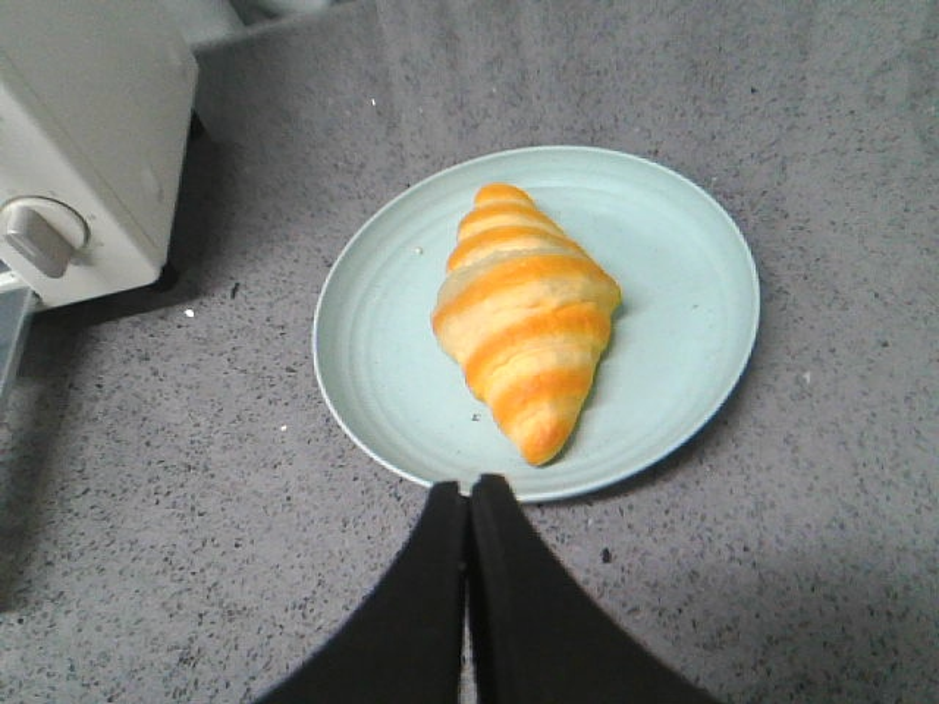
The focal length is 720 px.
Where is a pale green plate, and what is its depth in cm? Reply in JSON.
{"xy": [680, 260], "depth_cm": 34.1}
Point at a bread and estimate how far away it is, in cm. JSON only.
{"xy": [525, 304], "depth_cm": 29.4}
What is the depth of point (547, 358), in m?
0.287
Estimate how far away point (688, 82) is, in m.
0.430
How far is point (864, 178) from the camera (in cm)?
35.8
